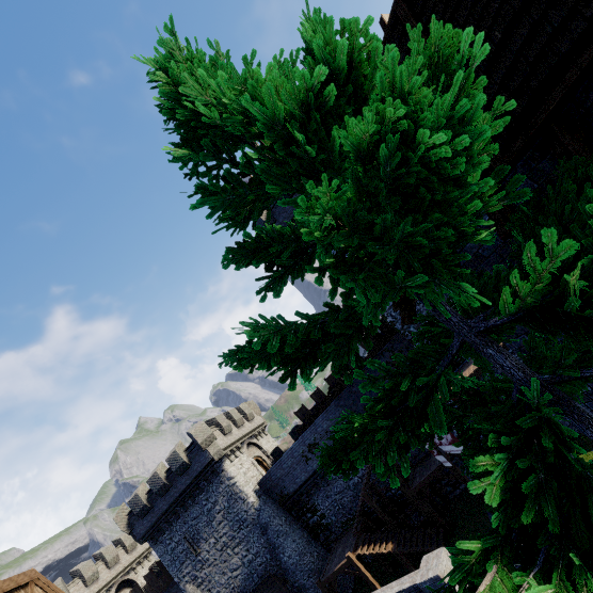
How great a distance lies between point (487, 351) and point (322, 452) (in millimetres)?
1745

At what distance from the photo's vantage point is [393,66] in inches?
61.4

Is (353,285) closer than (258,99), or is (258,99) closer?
(353,285)

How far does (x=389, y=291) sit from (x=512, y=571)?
1979 mm

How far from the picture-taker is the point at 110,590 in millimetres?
33203

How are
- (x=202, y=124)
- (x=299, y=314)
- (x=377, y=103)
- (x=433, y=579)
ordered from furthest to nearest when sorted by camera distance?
(x=433, y=579) → (x=202, y=124) → (x=299, y=314) → (x=377, y=103)

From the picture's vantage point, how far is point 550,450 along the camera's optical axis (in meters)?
1.94

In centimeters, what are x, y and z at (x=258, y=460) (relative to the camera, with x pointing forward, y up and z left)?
(3229, -1561, 357)

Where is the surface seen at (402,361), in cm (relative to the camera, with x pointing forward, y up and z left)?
(282, -54, -89)

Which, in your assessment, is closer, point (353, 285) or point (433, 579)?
point (353, 285)

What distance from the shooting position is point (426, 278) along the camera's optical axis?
5.44 feet

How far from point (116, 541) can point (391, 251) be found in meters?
48.5

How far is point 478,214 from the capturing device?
267cm

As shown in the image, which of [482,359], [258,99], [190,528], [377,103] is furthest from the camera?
[190,528]

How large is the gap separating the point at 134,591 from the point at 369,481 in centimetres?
2561

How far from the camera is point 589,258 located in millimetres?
1760

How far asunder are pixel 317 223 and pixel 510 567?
8.20ft

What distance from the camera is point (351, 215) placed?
5.35 feet

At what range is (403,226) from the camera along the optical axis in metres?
1.61

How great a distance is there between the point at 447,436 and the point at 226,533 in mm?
19643

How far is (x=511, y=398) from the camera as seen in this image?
2.87 metres

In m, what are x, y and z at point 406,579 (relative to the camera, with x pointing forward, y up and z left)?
(10.86, -9.30, -3.64)

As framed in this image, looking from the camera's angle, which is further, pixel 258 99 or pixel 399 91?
pixel 258 99
